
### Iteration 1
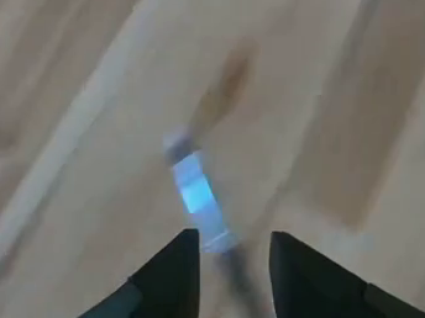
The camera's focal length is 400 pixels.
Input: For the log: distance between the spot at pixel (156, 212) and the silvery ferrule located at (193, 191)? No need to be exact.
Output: 18 millimetres

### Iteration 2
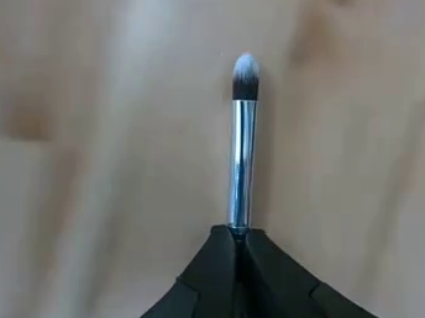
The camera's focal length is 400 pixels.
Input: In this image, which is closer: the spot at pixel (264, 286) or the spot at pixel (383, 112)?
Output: the spot at pixel (264, 286)
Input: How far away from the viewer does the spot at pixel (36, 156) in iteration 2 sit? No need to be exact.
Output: 92 millimetres
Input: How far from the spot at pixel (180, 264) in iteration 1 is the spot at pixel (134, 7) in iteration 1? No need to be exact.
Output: 131 millimetres
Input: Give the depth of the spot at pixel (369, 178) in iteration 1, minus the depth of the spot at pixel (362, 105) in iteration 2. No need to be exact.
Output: 82 millimetres
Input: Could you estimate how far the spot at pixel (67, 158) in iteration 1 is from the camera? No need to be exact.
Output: 159 millimetres
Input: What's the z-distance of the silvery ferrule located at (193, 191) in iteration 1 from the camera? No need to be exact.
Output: 167 millimetres
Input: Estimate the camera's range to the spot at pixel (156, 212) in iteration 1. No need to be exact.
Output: 162 millimetres
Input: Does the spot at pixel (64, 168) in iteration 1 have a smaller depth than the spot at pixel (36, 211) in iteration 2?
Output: no
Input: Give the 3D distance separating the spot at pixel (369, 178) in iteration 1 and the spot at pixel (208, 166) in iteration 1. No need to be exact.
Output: 75 millimetres
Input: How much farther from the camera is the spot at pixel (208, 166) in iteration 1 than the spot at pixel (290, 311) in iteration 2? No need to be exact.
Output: 105 millimetres
